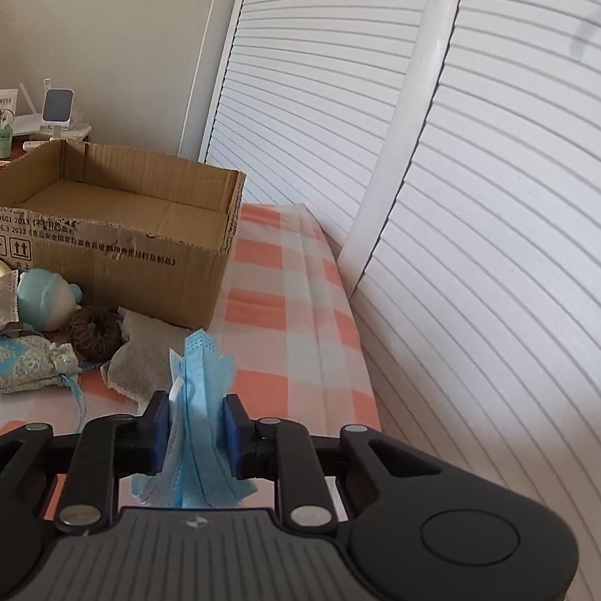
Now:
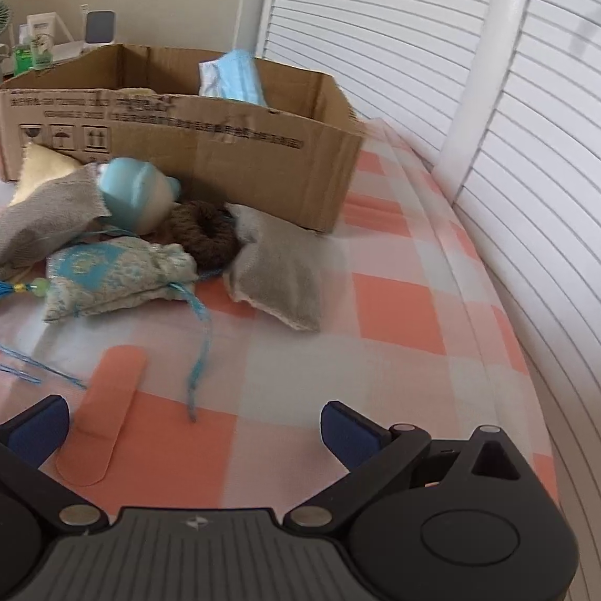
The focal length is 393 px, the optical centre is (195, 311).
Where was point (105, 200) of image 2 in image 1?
[19, 306]
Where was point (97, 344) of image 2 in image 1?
[6, 415]
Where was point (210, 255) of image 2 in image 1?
[93, 352]
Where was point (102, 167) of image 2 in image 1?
[22, 276]
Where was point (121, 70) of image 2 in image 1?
[63, 163]
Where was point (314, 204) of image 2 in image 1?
[188, 308]
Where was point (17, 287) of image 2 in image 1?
out of view
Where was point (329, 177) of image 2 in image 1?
[199, 287]
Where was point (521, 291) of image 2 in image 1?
[412, 368]
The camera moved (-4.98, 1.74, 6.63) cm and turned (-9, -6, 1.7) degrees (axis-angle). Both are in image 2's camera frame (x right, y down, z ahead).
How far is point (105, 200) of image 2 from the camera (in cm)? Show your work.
Same point in image 1: (19, 306)
Lens distortion: too large to triangulate
Estimated depth ≈ 20.7 cm
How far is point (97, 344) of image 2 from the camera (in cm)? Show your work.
Same point in image 1: (6, 415)
Lens distortion: too large to triangulate
Estimated depth ≈ 17.6 cm
